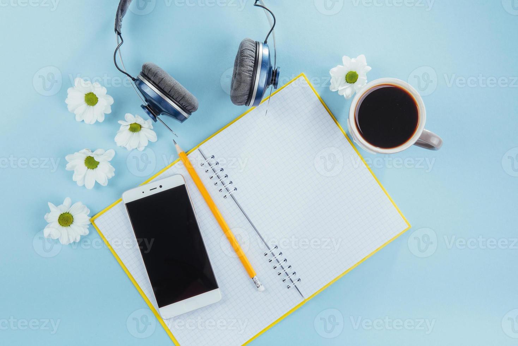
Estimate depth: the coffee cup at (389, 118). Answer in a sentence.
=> In camera coordinates, the coffee cup at (389, 118) has a depth of 40.8 cm.
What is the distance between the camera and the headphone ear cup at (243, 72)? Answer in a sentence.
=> Looking through the camera, the headphone ear cup at (243, 72) is about 40.2 cm away.
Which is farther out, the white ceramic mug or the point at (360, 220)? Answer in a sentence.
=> In this photo, of the white ceramic mug and the point at (360, 220), the more distant one is the point at (360, 220).
